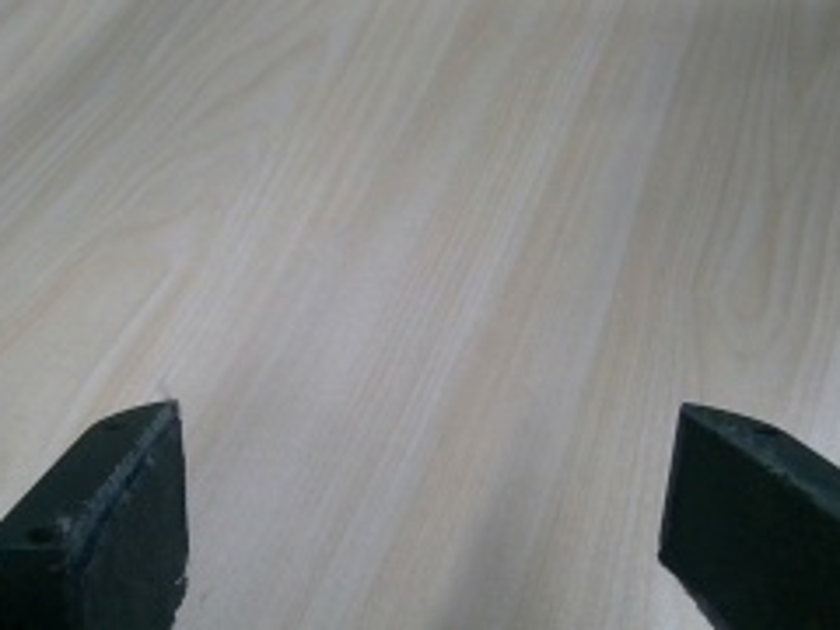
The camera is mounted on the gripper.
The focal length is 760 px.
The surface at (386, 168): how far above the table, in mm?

0mm

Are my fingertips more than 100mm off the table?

no

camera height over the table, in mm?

162mm

